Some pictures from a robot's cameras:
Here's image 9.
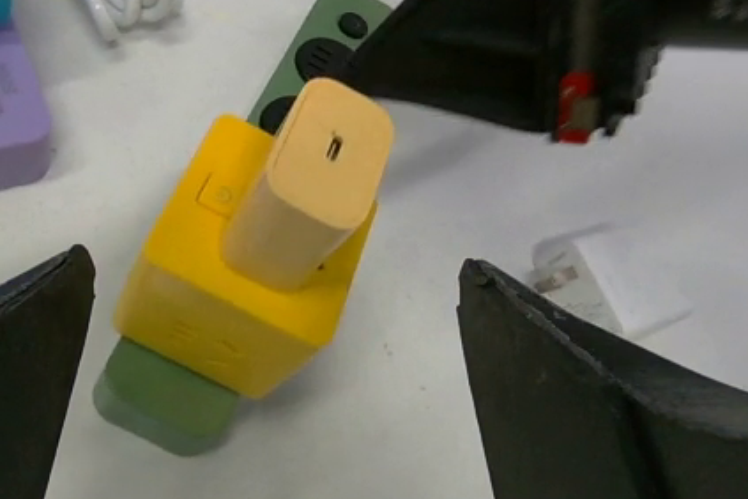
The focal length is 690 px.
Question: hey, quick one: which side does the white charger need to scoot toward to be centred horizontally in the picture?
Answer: left

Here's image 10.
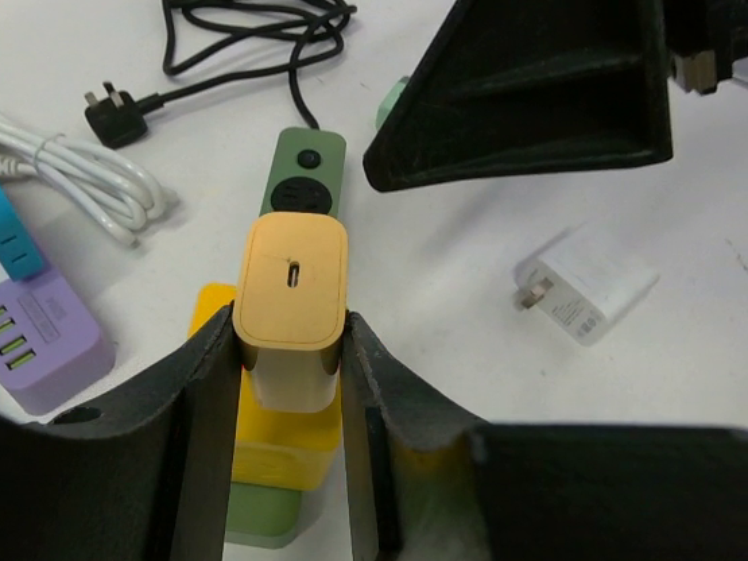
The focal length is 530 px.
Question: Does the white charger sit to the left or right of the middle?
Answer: right

